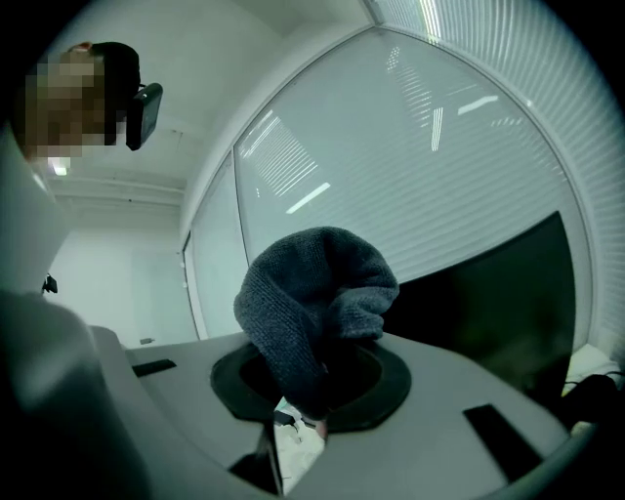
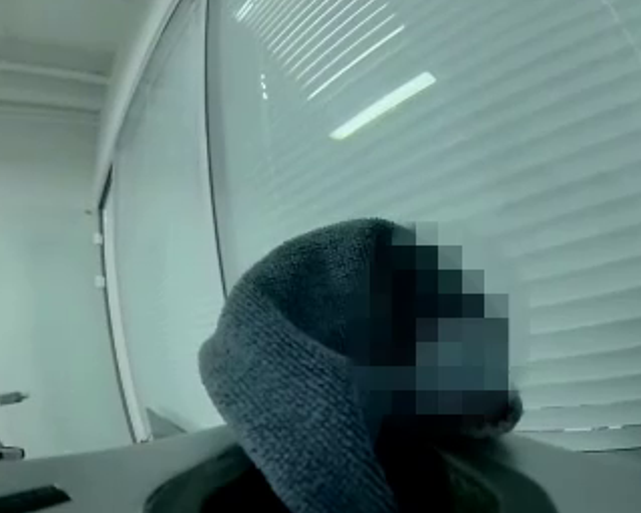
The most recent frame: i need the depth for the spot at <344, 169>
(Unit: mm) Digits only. 362
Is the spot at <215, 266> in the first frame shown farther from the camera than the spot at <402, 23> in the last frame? yes
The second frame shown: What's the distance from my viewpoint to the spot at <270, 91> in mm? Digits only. 468
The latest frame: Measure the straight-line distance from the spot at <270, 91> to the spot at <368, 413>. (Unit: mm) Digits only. 512
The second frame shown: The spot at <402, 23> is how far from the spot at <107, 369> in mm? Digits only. 2719
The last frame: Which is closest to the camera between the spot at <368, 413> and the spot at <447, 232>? spot at <368, 413>
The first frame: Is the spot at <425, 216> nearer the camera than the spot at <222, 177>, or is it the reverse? spot at <425, 216>
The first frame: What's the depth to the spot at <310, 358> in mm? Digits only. 68
